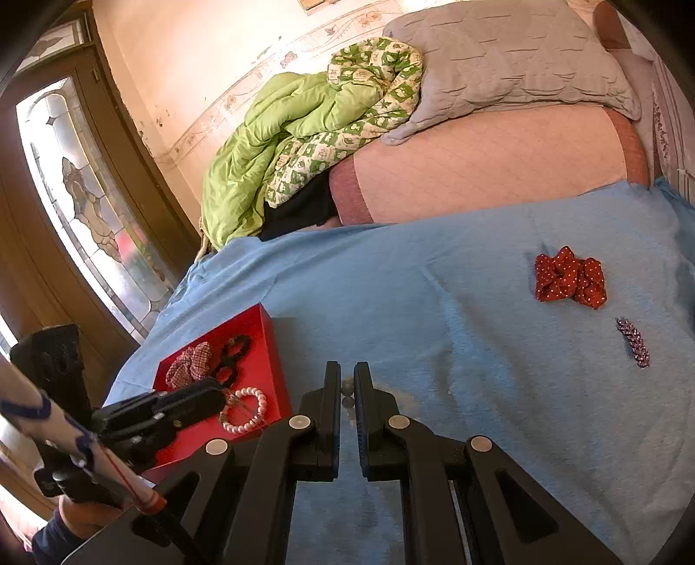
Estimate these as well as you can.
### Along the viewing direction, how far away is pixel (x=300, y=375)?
Close to 31.0 cm.

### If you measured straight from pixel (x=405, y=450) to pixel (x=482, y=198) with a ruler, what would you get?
~52.6 cm

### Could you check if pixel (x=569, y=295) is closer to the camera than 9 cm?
Nope

